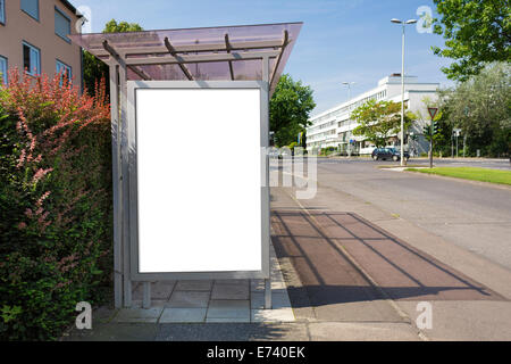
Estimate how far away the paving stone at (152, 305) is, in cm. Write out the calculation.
Opposite edges: (132, 304), (166, 303)
Actual size ≈ 36.3 cm
Apparent size = √((166 − 132)² + (304 − 303)²) = 34 px
Focal length ≈ 410 px
Depth = focal length × actual size ÷ apparent size = 410 × 36.3 ÷ 34 = 437.7 cm
